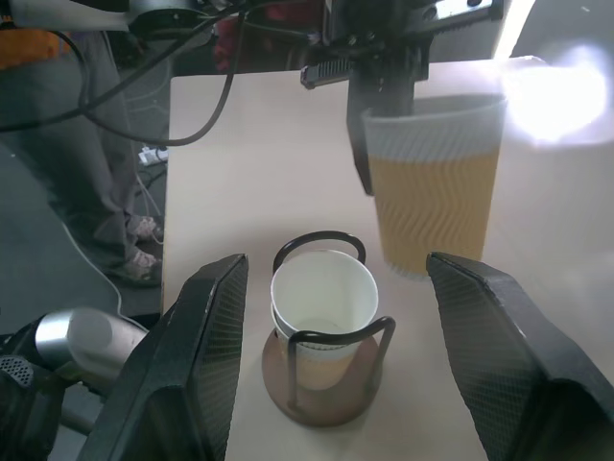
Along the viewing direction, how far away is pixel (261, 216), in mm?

Maybe 451 millimetres.

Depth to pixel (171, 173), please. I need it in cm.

The camera is 49.7 centimetres from pixel (171, 173).

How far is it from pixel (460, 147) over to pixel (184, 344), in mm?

That's roughly 155 millimetres.

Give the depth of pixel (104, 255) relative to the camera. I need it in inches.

The depth is 44.5 inches.

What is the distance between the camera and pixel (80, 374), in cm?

Somewhere near 42.7 centimetres.

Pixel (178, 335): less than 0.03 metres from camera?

Nope

